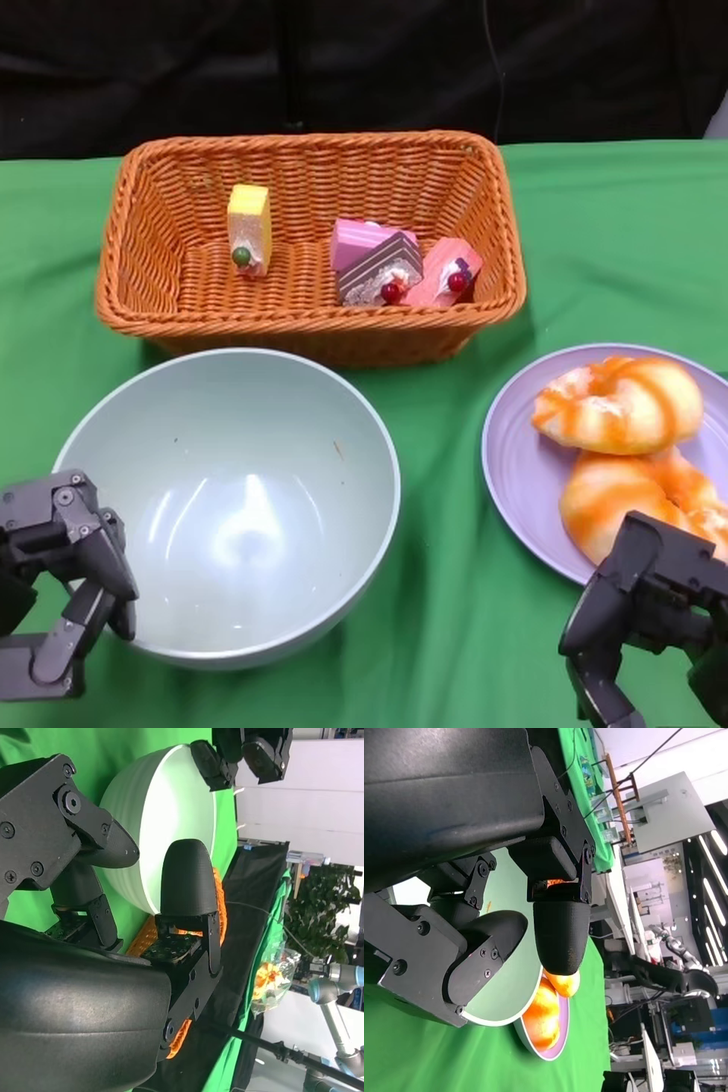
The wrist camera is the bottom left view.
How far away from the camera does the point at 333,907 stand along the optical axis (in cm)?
492.1

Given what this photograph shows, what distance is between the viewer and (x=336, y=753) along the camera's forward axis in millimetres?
2199

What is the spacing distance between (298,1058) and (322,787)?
2294 mm

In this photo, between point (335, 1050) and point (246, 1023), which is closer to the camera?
point (246, 1023)

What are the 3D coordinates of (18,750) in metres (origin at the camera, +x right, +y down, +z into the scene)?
(-0.137, -0.133, 0.241)

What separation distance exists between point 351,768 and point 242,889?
68.40 inches

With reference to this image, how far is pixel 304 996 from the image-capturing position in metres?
2.05

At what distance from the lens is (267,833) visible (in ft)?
9.96

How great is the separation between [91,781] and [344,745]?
96.86 inches

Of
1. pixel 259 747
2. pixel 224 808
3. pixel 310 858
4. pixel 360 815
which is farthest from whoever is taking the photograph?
pixel 360 815

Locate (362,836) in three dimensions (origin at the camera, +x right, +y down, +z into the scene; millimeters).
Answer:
(1597, -656, 2628)

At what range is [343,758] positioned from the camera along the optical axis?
220.1 cm

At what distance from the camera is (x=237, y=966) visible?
3.487ft

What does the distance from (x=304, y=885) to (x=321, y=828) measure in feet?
8.15

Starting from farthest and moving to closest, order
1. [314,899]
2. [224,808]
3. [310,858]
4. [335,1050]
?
1. [314,899]
2. [335,1050]
3. [310,858]
4. [224,808]

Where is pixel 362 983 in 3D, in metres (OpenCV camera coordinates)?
(0.722, 0.297, 1.190)

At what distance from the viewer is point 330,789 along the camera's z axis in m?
2.43

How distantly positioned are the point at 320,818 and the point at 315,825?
0.312ft

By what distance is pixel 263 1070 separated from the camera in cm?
163.4

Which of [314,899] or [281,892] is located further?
[314,899]

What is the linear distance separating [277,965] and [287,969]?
0.151ft

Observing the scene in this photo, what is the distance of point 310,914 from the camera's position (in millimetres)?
4889

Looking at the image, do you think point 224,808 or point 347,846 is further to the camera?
point 347,846
